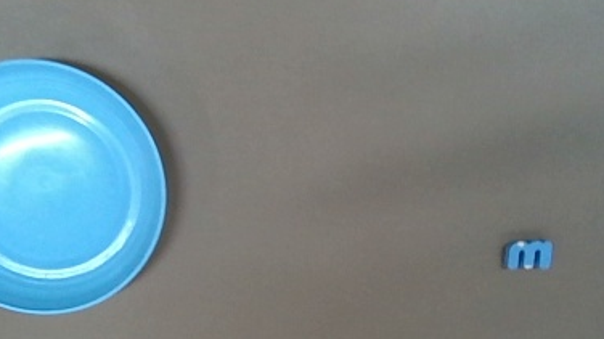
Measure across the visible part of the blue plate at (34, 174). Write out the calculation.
Real size ≈ 19.9 cm
Edges: (36, 60), (36, 312)
Size in the image = 312 - 60 = 252 px
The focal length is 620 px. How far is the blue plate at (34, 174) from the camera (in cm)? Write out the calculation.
Depth = focal length · real size / size in the image = 620 · 19.9 / 252 = 49.0 cm
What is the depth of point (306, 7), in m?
0.480
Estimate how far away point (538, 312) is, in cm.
54.5
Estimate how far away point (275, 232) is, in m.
0.519
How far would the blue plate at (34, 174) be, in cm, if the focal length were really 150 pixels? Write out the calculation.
Depth = focal length · real size / size in the image = 150 · 19.9 / 252 = 11.8 cm
